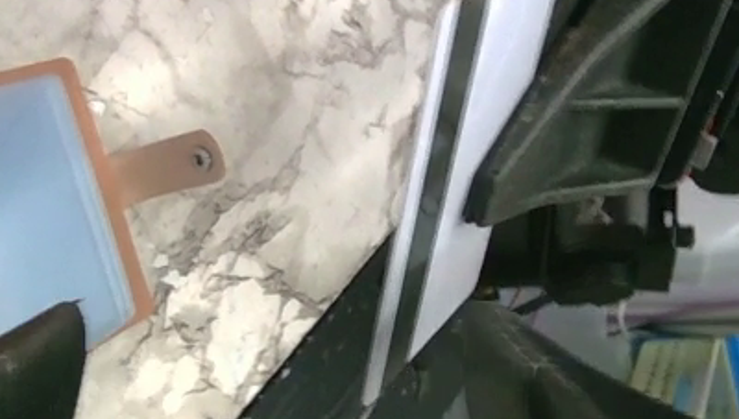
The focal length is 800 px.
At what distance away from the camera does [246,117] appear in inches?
15.08

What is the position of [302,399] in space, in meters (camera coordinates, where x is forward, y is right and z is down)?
(0.401, -0.035, 0.096)

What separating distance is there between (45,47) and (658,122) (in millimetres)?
211

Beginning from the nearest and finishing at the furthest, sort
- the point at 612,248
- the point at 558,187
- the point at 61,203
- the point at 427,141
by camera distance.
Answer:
the point at 427,141
the point at 558,187
the point at 61,203
the point at 612,248

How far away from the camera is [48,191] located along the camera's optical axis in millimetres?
267

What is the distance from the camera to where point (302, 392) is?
1.317 feet

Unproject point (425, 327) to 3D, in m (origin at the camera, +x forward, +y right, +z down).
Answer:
(0.177, 0.012, 0.026)

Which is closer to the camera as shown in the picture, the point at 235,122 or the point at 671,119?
the point at 671,119

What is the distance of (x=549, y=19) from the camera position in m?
0.173

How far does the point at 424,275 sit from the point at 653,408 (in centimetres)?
7.0

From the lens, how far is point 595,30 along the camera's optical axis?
0.588ft

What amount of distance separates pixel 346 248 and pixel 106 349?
176 mm

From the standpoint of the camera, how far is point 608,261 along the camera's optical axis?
1.490 feet

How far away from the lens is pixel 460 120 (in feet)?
0.476

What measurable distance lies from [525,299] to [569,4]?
441 millimetres

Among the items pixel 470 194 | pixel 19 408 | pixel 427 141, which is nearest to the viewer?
pixel 19 408

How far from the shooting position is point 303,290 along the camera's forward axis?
1.348 feet

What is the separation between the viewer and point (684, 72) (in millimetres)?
207

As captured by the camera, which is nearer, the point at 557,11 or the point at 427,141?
the point at 427,141

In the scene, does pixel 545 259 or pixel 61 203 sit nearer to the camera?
pixel 61 203

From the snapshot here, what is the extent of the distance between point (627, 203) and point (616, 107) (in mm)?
265

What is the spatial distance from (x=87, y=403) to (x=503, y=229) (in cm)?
29.1

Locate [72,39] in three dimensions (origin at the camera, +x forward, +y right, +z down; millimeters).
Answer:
(298, -113, -65)
